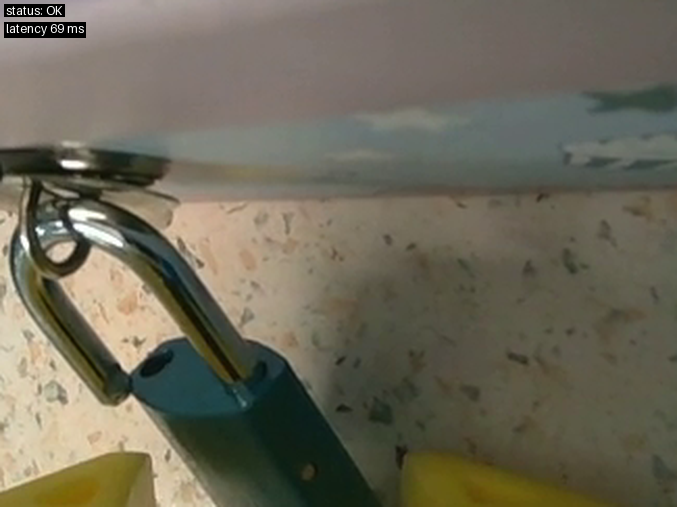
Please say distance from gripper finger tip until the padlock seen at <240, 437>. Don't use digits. two centimetres
